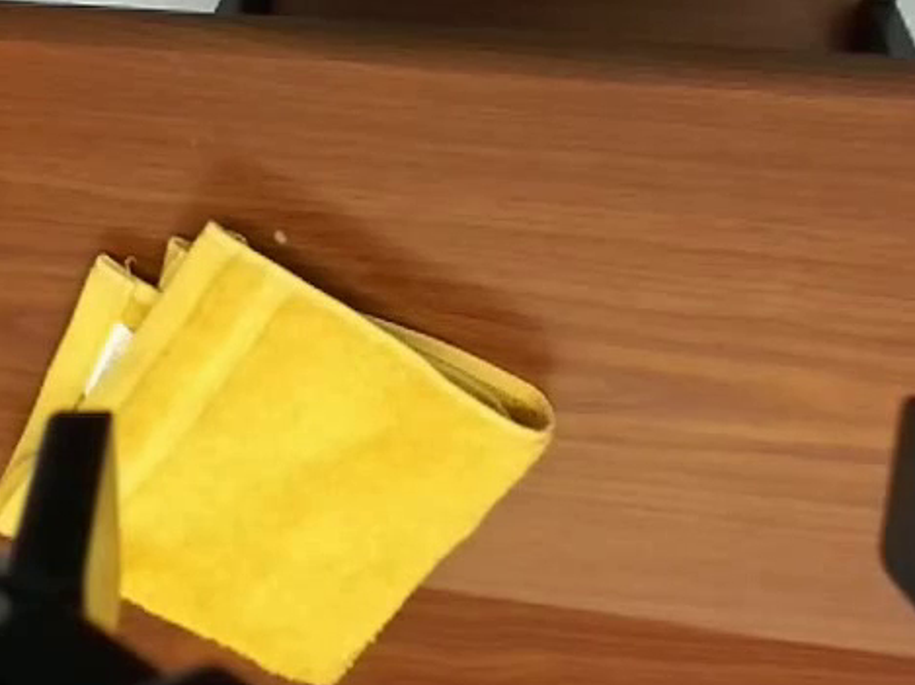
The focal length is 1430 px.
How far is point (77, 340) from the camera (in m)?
0.571
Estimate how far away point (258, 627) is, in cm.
61.6
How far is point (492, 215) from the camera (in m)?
0.510
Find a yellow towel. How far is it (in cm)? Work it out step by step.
Position in the image: (326, 442)
Edge pixels: (54, 353), (446, 552)
Size in the image = sqrt((446 - 54)**2 + (552 - 353)**2) = 440 px
Actual size ~ 17.5 cm
Depth = focal length * actual size / size in the image = 1430 * 17.5 / 440 = 56.9 cm
